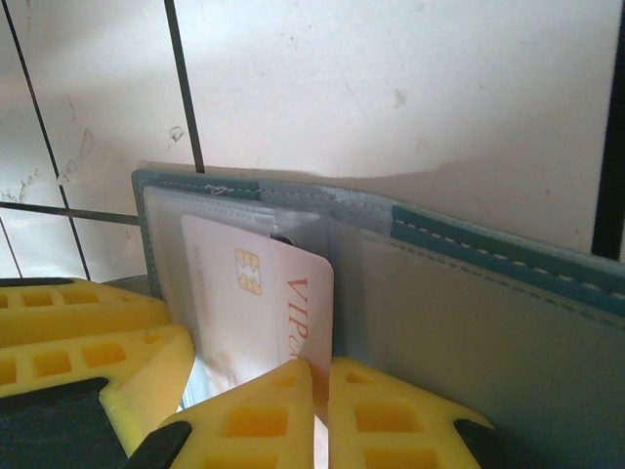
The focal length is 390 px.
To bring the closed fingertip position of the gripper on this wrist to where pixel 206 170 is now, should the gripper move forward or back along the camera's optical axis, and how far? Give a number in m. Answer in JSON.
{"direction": "forward", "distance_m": 0.022}

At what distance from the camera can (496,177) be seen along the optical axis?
7.0 cm

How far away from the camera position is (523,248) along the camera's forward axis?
0.061 meters

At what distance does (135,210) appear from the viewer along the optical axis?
5.69 inches

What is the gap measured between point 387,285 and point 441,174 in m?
0.024

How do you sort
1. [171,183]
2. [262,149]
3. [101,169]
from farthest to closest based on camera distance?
[101,169] > [171,183] > [262,149]

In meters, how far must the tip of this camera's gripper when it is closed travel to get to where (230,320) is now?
0.030

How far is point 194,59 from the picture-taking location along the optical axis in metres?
0.103

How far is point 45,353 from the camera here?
0.319 feet

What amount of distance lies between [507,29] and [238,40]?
60 mm

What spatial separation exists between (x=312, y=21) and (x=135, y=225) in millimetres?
104

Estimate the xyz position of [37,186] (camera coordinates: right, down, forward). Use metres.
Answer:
(-0.136, -0.026, 0.190)

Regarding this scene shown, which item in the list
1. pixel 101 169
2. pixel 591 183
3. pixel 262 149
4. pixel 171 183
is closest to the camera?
pixel 591 183

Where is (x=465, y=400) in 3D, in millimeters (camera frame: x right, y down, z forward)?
(29, 31, 73)

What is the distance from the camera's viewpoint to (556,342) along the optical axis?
0.060 meters

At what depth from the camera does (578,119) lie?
0.061m

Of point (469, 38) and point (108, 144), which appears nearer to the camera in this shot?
point (469, 38)

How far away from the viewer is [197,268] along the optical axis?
0.110 meters

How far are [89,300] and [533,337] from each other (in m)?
0.133

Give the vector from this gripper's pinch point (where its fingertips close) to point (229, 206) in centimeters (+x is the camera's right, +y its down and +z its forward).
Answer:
(-2.3, -4.2, 0.3)

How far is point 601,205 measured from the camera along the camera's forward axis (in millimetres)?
63

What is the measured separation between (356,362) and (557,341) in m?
0.040

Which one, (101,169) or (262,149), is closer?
(262,149)

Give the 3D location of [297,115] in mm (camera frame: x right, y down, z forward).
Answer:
(-3, -29, 91)

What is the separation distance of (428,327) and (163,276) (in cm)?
9.2

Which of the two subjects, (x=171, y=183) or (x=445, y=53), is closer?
(x=445, y=53)

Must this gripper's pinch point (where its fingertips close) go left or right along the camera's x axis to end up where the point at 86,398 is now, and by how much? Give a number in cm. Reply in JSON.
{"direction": "left", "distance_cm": 5.4}
